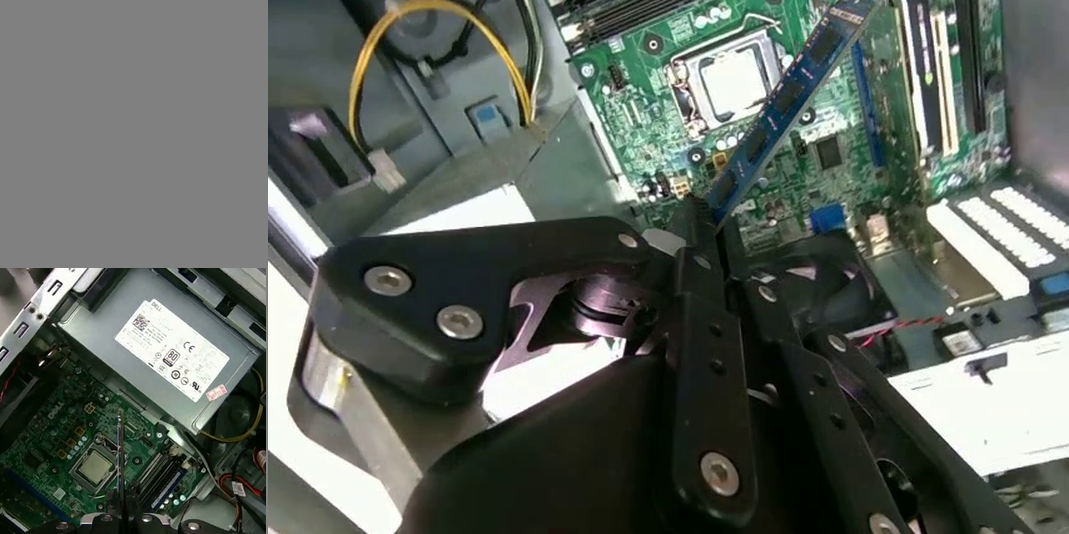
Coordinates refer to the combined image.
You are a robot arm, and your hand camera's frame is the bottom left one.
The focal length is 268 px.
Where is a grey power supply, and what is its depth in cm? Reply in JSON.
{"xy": [173, 359], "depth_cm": 19.9}
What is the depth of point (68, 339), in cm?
23.4
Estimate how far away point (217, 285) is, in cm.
18.8
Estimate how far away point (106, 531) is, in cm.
10.0
